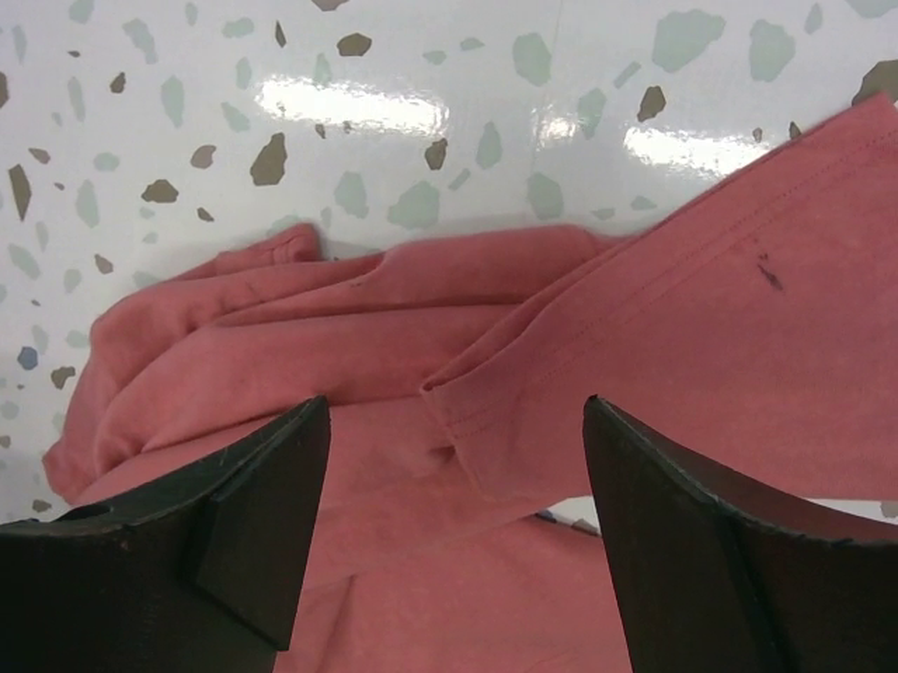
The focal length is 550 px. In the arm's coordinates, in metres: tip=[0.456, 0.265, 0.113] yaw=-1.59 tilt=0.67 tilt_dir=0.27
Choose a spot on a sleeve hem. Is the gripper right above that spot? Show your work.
Sleeve hem: pixel (491, 421)
Spot straight below the gripper: (484, 367)
Gap right in the picture ≈ 0.003 m
Gap up in the picture ≈ -0.019 m
Picture right, in the arm's axes = (cos(yaw), sin(yaw)) = (cos(-1.59), sin(-1.59)) = (-0.019, -1.000)
Picture up, in the arm's axes = (-sin(yaw), cos(yaw)) = (1.000, -0.019)
Move = gap right × picture right + gap up × picture up = 0.003 × (-0.019, -1.000) + (-0.019) × (1.000, -0.019) = (-0.019, -0.003) m
Goal = tip + move = (0.456, 0.265) + (-0.019, -0.003) = (0.437, 0.262) m
Distance to move = √((-0.019)² + (-0.003)²) = 0.019 m
Lined up (within 0.02 m)? 0.019 < 0.02, so yes
